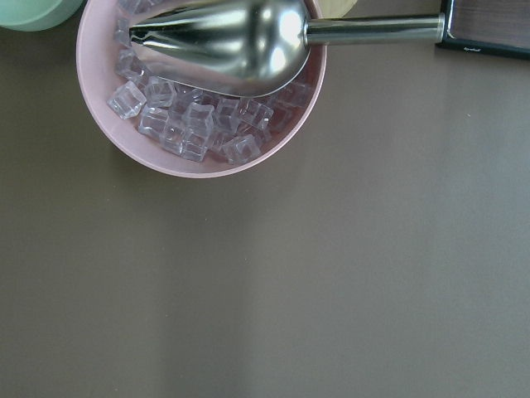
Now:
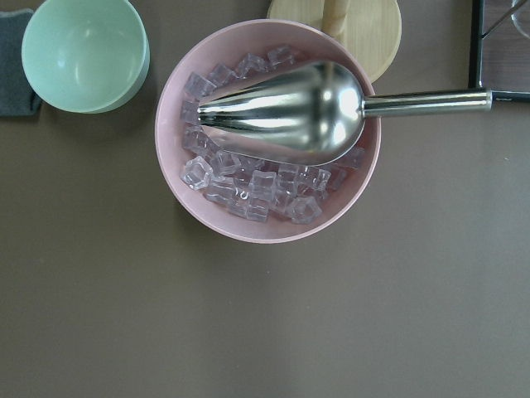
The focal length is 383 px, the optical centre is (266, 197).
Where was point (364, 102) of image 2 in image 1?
[307, 25]
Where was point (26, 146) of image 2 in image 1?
out of view
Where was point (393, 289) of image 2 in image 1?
[338, 246]
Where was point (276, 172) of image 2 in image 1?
[214, 106]
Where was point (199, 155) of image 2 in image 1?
[130, 80]
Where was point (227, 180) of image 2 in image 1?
[162, 112]
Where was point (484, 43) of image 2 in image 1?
out of view
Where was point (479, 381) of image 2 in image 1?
[418, 346]
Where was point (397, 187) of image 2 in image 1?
[352, 138]
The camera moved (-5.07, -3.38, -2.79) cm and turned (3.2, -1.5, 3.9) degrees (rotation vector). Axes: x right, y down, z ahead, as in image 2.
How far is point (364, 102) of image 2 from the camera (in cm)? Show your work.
Match in image 1: (307, 25)
Lens distortion: small
Corrected for the turn = (307, 25) rotated by (-3.2, 1.5, -3.9) degrees = (305, 47)
Disparity in x = 305 - 364 = -59 px
Pixels from centre = 305 - 266 = 39 px
Depth = (focal length × move right - pixels from centre × move ahead) / disparity = (383 × (-5.07) - 39 × (-2.79)) / (-59) = (-1941.81 - (-108.81)) / (-59) = -1833 / (-59) = 31.1 cm
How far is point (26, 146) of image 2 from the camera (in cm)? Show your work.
Match in image 1: out of view, so can't triangulate
Depth ≈ 45.2 cm
